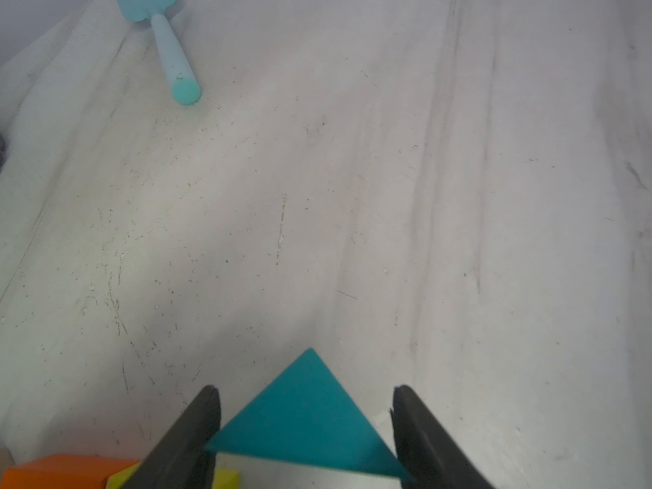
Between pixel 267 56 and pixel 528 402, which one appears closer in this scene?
pixel 528 402

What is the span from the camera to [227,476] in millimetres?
149

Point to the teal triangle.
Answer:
(305, 421)

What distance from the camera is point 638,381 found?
16.4 cm

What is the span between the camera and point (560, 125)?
0.735 ft

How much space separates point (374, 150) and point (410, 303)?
11.5cm

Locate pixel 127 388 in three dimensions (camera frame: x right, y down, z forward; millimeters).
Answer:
(-131, 89, 178)

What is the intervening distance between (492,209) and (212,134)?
23.2 cm

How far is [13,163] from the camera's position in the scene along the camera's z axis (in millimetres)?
252

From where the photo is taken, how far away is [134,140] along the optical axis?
25.1 cm

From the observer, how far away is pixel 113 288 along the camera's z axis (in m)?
0.20

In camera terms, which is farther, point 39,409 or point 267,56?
point 267,56

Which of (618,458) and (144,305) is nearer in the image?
(618,458)

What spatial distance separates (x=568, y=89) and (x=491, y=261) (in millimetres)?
157

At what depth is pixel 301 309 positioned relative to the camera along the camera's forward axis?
18.9 centimetres

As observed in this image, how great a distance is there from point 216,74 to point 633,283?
35.7 cm

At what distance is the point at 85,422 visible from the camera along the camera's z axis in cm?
17.2

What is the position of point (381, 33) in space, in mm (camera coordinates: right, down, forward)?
(53, -190, 274)
